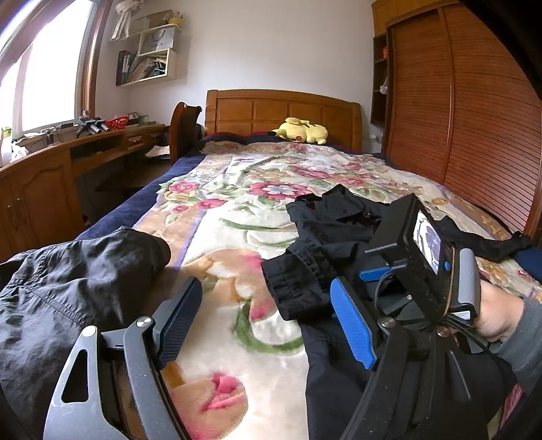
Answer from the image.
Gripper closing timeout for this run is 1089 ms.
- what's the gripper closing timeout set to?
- The gripper closing timeout is 1089 ms.
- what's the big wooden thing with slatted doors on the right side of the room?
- A wardrobe or closet
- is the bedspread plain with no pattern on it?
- No, the bedspread has a floral pattern.
- Guess how far the yellow plush toy @ x=300, y=130 is from the lens. Answer in a sentence.
- Looking through the camera, the yellow plush toy @ x=300, y=130 is about 1.451 m away.
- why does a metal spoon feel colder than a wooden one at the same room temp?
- Metal conducts heat away from your hand faster than wood does.
- How far away from the viewer does the bed @ x=237, y=257 sit? Answer in a sentence.
- Looking through the camera, the bed @ x=237, y=257 is about 0.338 m away.
- Need to know the nearer one: the wooden headboard @ x=284, y=109 or the spot at x=436, y=287. Answer in a sentence.
- Comparing the wooden headboard @ x=284, y=109 with the spot at x=436, y=287, the nearer to the camera is the spot at x=436, y=287.
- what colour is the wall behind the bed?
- The wall behind the bed is white.
